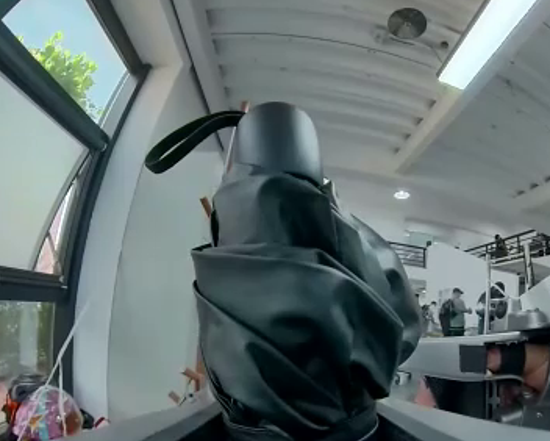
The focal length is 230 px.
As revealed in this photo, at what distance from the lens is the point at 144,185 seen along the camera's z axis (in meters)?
1.173

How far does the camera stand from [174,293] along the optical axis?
97.8cm

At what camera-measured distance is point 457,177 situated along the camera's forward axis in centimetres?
243.6

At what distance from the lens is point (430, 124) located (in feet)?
5.964

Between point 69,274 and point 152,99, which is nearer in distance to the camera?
point 69,274

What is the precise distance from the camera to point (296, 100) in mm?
2112

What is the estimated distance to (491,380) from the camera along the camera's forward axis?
0.110 metres

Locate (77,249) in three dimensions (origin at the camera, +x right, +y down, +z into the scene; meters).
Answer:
(-1.014, 0.091, 1.029)

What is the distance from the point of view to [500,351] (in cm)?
10.0

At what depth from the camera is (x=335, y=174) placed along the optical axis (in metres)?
2.682

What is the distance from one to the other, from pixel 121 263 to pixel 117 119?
867 mm

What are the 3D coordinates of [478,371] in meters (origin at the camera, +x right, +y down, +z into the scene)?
(0.135, 0.090, 0.101)

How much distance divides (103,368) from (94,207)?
832 mm

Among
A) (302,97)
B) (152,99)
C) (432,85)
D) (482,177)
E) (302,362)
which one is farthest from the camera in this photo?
(482,177)

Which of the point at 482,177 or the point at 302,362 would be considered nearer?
the point at 302,362

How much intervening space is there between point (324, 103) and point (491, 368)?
2.305 metres

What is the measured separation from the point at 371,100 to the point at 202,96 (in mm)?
1377

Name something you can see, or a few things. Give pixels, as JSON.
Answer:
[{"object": "umbrella", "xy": [296, 316]}]
